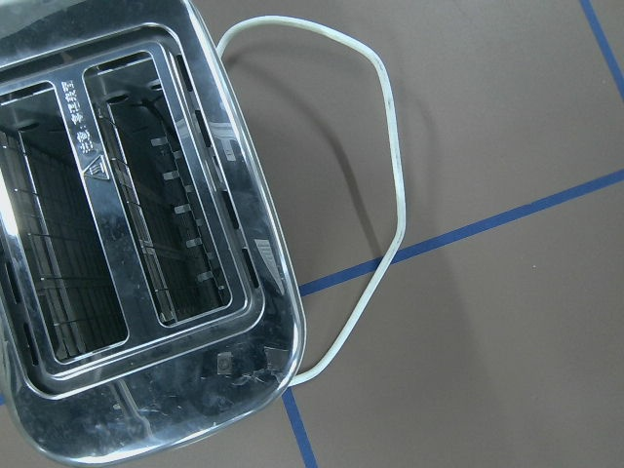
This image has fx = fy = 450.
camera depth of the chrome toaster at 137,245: 22.6 cm.
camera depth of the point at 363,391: 39.9 cm.
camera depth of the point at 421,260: 41.3 cm.
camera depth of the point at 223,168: 23.2 cm.
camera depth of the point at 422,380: 40.2 cm.
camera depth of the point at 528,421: 40.1 cm.
